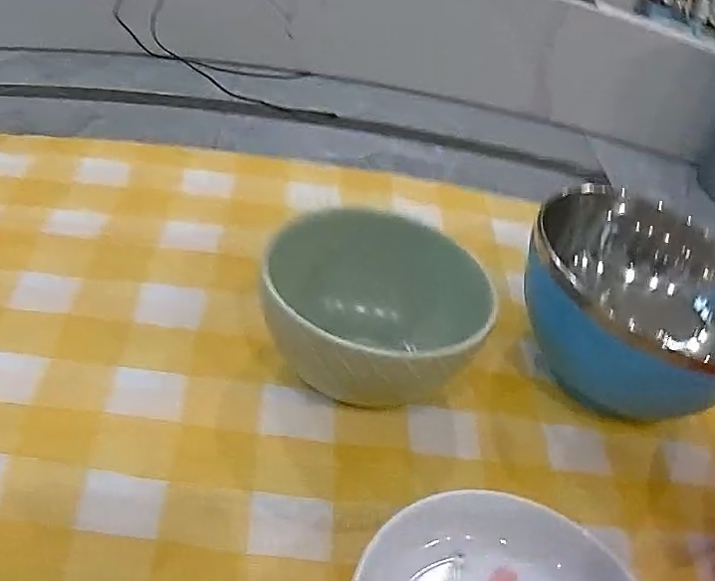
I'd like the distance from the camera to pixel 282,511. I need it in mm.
About 266 mm

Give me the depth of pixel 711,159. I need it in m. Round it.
About 1.59 m

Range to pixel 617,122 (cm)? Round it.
About 164 cm

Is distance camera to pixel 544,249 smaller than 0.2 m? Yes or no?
No

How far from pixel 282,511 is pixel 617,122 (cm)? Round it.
About 158 cm

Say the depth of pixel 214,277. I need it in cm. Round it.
About 36 cm

